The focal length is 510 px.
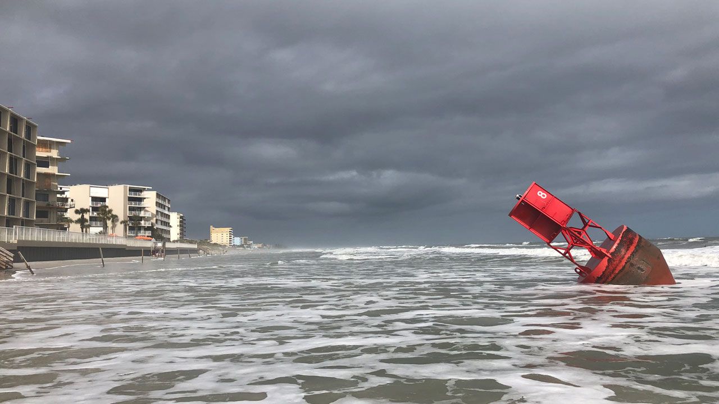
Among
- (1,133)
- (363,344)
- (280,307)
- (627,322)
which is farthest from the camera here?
(1,133)

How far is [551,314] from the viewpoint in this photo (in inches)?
434

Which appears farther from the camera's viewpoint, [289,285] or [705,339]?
[289,285]

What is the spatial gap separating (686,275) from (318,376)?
2195cm

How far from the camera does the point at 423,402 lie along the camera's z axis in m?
5.01

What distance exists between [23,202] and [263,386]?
81.3 meters

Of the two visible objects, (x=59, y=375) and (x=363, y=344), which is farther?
(x=363, y=344)

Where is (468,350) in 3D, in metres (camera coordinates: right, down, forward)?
(1.59, 2.17, 7.37)

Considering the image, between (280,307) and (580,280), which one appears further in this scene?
(580,280)

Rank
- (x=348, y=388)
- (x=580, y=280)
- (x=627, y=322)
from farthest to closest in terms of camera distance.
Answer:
1. (x=580, y=280)
2. (x=627, y=322)
3. (x=348, y=388)

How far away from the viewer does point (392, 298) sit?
14680 millimetres

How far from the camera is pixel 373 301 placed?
46.4 ft

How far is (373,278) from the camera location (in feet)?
78.2

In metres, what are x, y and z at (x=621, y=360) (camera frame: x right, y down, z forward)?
(3.47, 2.10, 6.71)

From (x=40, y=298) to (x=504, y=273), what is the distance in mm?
20347

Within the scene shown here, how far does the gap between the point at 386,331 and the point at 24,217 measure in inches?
3101

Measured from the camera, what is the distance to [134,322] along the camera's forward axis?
10.5m

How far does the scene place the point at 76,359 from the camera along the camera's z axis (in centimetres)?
707

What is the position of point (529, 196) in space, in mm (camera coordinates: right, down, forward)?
(5910, -186, 17594)

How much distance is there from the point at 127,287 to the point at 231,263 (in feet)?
106

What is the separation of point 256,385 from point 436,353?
2.74 metres

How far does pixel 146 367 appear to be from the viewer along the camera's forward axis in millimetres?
6598

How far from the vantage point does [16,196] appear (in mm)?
67938
